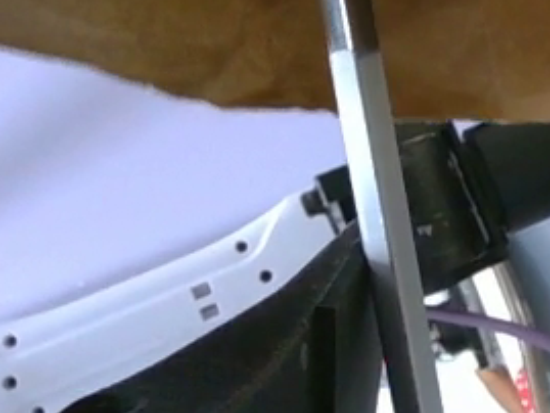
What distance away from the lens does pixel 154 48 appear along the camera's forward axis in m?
0.142

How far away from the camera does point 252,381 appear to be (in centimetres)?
8.4

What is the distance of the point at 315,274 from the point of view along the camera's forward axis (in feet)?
0.391

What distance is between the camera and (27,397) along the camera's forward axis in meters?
0.447

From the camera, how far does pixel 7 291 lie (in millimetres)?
881

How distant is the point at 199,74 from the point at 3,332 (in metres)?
0.335

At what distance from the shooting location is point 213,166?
31.99 inches

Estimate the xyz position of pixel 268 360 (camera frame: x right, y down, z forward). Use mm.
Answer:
(0, 15, 90)

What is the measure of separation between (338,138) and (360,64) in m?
0.697

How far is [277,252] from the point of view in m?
0.434

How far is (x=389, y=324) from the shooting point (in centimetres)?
12.2

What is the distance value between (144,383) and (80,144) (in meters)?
0.704

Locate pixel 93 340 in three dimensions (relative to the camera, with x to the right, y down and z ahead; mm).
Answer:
(-78, 60, 445)

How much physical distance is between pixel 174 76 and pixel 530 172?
0.332 metres

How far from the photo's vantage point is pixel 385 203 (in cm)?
12.0

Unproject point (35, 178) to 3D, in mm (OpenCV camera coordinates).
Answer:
(-185, -25, 794)
